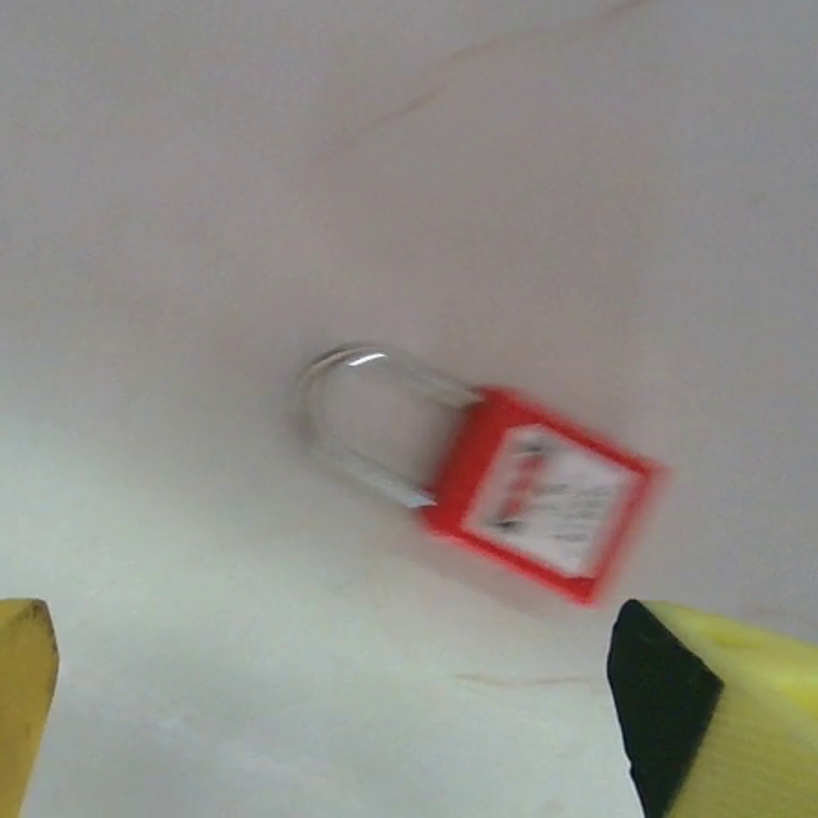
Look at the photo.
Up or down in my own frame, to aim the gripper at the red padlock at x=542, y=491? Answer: down
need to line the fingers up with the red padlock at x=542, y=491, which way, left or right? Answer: right
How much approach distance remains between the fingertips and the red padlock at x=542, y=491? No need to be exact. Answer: 7 centimetres
